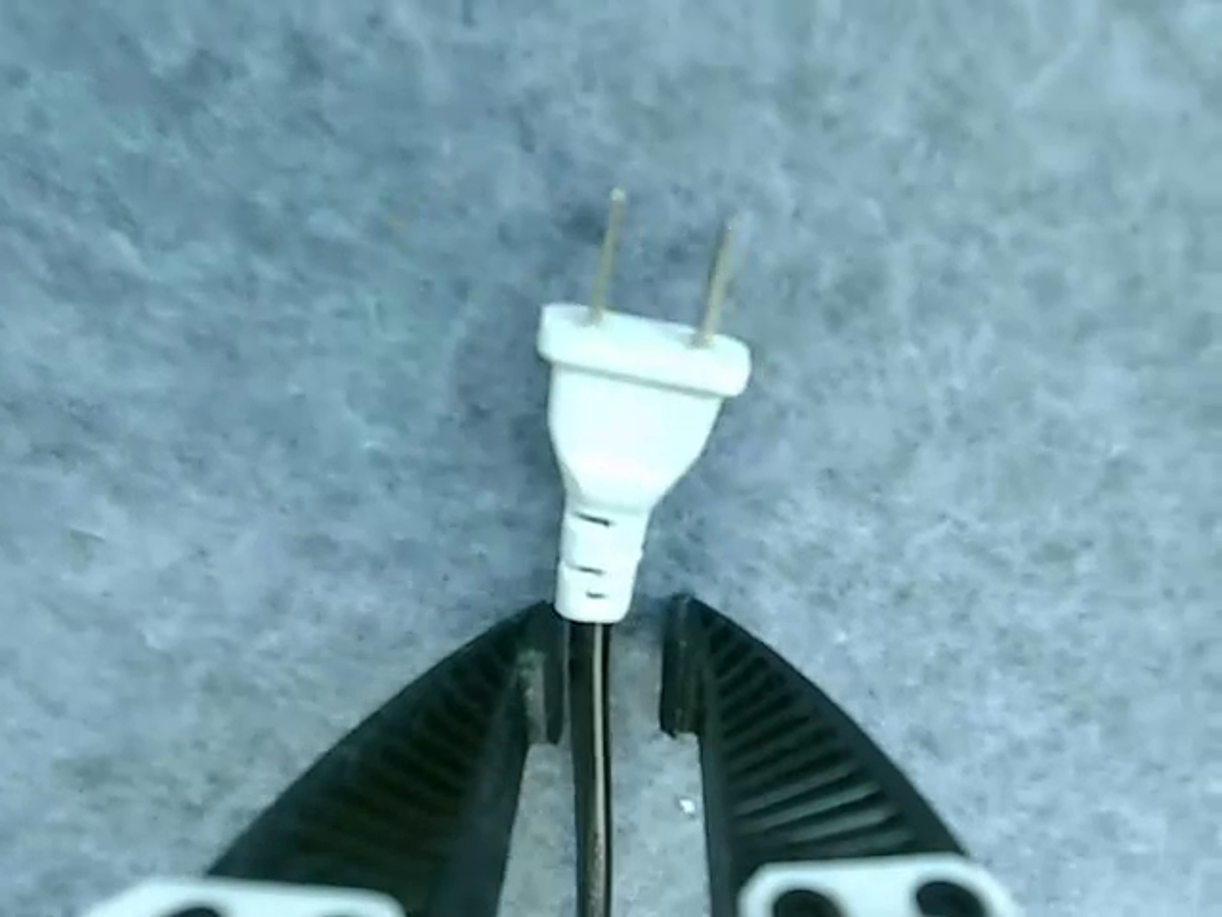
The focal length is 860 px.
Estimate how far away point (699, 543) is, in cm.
11.7
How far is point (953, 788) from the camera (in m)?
0.136
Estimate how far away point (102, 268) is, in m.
0.100
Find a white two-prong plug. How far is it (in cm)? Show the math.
Location: (642, 386)
Edge pixels: (549, 411), (722, 399)
Size in pixels = √((722 - 549)² + (411 - 399)²) = 173 px
Real size ≈ 2.0 cm
Depth = focal length × real size / size in pixels = 860 × 2.0 / 173 = 9.9 cm
